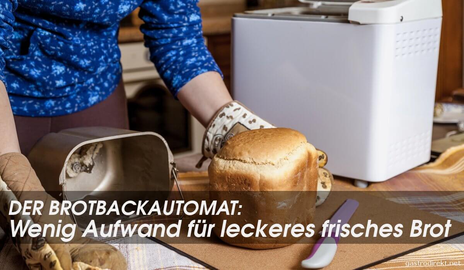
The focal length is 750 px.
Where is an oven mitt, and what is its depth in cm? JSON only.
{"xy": [249, 122], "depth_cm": 104.7}
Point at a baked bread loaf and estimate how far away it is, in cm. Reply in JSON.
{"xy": [265, 183], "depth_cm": 86.6}
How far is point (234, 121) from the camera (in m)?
1.062
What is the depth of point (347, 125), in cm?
112.6
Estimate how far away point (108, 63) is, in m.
1.171
